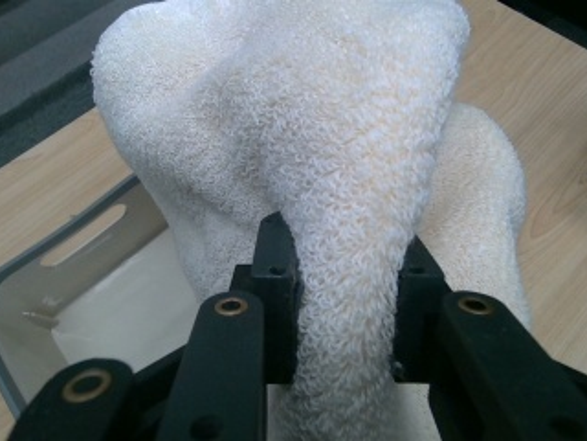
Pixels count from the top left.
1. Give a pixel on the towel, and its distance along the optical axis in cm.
(x=296, y=138), 8.7 cm
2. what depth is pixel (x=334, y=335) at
7.7 cm
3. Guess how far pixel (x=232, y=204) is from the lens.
10.7 cm
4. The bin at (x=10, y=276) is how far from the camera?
31.6 cm
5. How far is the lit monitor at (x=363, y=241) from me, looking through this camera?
Lit monitor not found
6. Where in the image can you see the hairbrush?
Not visible
